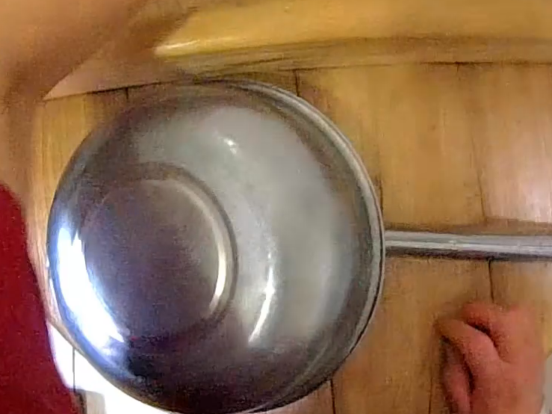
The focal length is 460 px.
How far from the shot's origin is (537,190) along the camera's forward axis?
1.089 ft

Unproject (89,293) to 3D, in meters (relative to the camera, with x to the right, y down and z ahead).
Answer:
(-0.102, 0.048, 0.235)

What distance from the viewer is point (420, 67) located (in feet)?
1.096

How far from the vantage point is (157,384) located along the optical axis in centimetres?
23.3

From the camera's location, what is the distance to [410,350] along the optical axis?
324 mm

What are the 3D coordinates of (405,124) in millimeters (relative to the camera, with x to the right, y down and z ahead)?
(98, -62, 333)

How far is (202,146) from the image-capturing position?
0.223 meters

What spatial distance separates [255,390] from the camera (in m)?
0.238

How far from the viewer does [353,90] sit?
332mm

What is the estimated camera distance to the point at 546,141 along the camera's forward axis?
0.333 m

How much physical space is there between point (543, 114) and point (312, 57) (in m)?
0.203

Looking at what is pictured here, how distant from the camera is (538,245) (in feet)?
0.969

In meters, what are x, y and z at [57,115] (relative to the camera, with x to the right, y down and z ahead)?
(-0.174, -0.072, 0.330)

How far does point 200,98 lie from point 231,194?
0.094 metres

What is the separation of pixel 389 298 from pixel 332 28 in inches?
7.67
